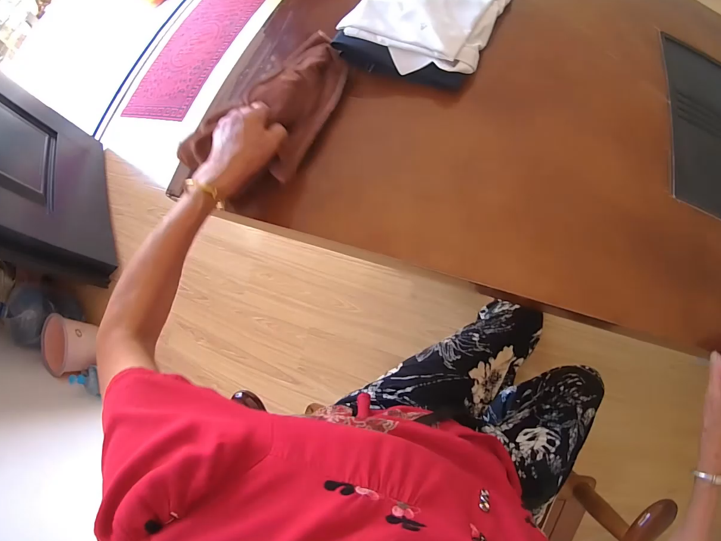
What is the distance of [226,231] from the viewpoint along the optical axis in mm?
1303

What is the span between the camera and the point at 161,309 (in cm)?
32.9

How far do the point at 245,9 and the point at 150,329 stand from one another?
6.470ft

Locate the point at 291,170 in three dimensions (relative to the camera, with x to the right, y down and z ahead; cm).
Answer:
(-8.8, -12.4, 44.7)

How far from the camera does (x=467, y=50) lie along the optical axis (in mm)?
405

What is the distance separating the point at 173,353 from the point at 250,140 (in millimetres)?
1045

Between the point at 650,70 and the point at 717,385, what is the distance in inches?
18.71

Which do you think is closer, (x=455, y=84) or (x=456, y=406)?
(x=455, y=84)

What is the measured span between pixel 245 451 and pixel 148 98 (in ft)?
6.50

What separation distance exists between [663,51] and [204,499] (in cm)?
80.7

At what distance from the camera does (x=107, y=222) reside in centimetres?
160.7

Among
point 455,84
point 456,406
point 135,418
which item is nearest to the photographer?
point 135,418

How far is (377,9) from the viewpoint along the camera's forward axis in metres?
0.42

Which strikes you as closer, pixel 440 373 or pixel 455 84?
pixel 455 84

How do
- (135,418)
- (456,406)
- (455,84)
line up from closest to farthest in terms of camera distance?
(135,418)
(455,84)
(456,406)

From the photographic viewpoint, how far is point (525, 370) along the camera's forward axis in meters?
0.94

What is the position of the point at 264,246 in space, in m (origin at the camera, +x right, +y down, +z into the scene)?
(-0.329, -0.081, 1.236)

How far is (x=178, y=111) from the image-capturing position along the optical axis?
4.835ft

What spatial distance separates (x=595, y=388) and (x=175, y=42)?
96.04 inches

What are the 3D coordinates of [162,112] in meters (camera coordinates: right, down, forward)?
(-1.000, -0.762, 1.510)

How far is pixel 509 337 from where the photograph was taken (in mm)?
548

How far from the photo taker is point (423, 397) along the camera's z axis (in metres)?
0.50
